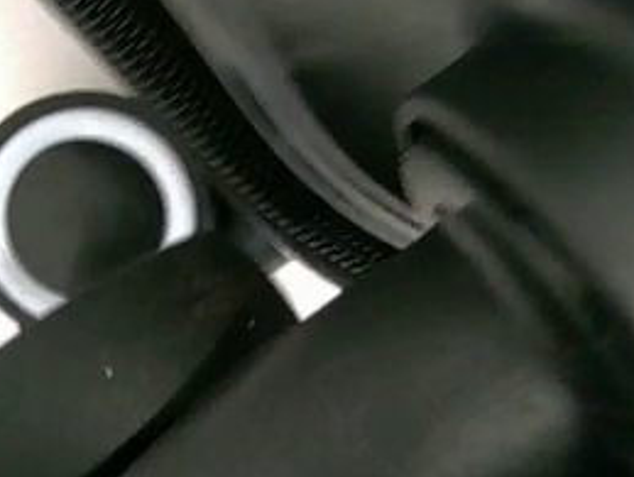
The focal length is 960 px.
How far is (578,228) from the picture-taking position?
73 mm

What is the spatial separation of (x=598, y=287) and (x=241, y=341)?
0.033 meters

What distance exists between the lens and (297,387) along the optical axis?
79mm

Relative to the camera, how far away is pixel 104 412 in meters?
0.083

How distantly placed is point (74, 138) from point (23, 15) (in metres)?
0.044

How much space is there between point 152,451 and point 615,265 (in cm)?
4.0

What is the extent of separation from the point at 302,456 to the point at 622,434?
0.080ft

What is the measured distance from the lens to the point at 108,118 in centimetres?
20.5

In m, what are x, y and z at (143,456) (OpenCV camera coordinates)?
(-0.015, 0.019, 0.082)

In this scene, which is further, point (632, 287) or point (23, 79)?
point (23, 79)

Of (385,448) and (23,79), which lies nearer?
(385,448)

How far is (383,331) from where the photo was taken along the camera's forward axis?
7.9cm

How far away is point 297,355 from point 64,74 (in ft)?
0.564

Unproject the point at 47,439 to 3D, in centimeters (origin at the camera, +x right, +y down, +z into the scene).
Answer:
(-2.4, 1.8, 8.3)

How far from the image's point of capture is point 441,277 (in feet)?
0.264

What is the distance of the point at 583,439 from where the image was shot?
7.6 centimetres

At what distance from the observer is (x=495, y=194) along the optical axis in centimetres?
7.8

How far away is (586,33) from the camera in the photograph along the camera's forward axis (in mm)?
81

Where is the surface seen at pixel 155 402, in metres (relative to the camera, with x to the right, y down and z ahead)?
(-0.014, 0.014, 0.083)

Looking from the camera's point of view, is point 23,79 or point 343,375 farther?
point 23,79
